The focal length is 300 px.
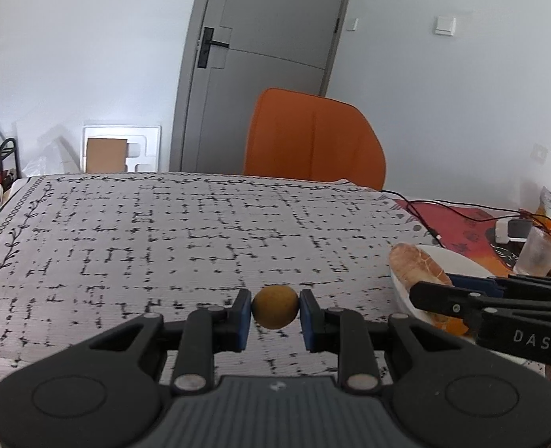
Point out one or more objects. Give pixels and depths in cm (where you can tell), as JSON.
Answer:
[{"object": "peeled fruit", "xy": [414, 263], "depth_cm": 19.4}, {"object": "plastic cup", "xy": [536, 249]}, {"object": "orange chair", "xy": [315, 140], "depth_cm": 84.0}, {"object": "black-and-white tablecloth", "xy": [160, 239], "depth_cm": 30.7}, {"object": "small round orange fruit", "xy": [275, 306], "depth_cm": 13.2}]

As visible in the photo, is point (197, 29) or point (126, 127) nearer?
point (197, 29)

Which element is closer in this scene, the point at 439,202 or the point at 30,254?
the point at 30,254

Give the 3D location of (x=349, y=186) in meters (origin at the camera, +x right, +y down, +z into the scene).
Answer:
(0.153, -0.077, 0.596)

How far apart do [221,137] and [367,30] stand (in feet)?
3.427

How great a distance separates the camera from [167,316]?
8.76 inches

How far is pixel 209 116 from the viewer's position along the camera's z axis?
1.563 m

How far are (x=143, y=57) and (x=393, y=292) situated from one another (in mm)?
1590

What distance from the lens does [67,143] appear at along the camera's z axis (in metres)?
1.328

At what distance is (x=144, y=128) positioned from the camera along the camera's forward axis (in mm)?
1454

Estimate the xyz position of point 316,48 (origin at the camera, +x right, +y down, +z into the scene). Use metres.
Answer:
(0.244, -1.057, 1.539)

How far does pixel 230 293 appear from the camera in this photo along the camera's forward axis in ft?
0.868

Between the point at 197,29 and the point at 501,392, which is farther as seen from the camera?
the point at 197,29

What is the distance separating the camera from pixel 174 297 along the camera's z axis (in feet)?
0.785

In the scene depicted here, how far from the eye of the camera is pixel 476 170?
820mm

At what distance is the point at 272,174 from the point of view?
0.732 metres

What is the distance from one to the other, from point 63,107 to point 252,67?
1.102 metres

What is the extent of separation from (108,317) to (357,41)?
1721 millimetres
